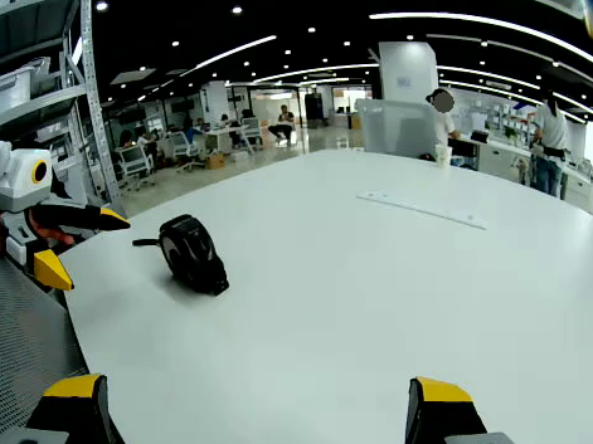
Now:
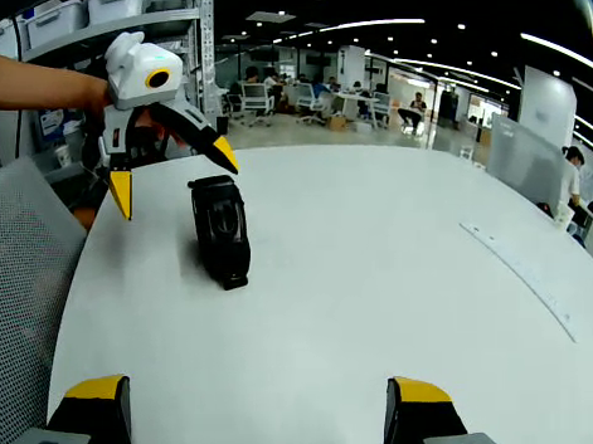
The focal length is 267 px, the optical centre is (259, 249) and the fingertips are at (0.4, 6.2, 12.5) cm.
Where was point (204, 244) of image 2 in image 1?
[186, 269]
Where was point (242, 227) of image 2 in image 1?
[211, 246]
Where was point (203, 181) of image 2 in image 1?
[170, 223]
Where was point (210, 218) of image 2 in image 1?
[189, 244]
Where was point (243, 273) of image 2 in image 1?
[225, 279]
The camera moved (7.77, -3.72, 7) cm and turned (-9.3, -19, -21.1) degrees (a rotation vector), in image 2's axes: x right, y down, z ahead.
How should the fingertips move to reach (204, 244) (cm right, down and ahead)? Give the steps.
Match in image 1: (186, 269)
Lens distortion: small
Without the rotation = (186, 269) rotated by (9.3, 19, 21.1) degrees = (280, 215)
Disparity in x = 280 − 204 = 76 px
Pixels from centre = 280 − 259 = 21 px
Depth = (focal length × move right − pixels from centre × move ahead) ÷ disparity = (267 × 7.77 − 21 × 7) ÷ 76 = (2074.59 − 147) ÷ 76 = 1927.59 ÷ 76 = 25.4 cm
Right of the camera = (x − centre x) × depth ÷ focal length = (204 − 259) × 25.4 ÷ 267 = -5.2 cm
Down from the camera = (y − centre y) × depth ÷ focal length = (244 − 249) × 25.4 ÷ 267 = -0.5 cm
Offset = (right, down, depth) − fingertips = (-5.2, -0.5, 25.4) − (0.4, 6.2, 12.5) = (-5.6, -6.7, 12.9) cm
Is that point where the fingertips would close? no
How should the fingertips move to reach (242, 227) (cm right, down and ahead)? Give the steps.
Match in image 1: (211, 246)
Lens distortion: small
Without the rotation = (211, 246) rotated by (9.3, 19, 21.1) degrees = (311, 202)
Disparity in x = 311 − 242 = 69 px
Pixels from centre = 311 − 259 = 52 px
Depth = (focal length × move right − pixels from centre × move ahead) ÷ disparity = (267 × 7.77 − 52 × 7) ÷ 69 = (2074.59 − 364) ÷ 69 = 1710.59 ÷ 69 = 24.8 cm
Right of the camera = (x − centre x) × depth ÷ focal length = (242 − 259) × 24.8 ÷ 267 = -1.6 cm
Down from the camera = (y − centre y) × depth ÷ focal length = (227 − 249) × 24.8 ÷ 267 = -2.0 cm
Offset = (right, down, depth) − fingertips = (-1.6, -2.0, 24.8) − (0.4, 6.2, 12.5) = (-2.0, -8.2, 12.3) cm
Is that point where the fingertips would close? no
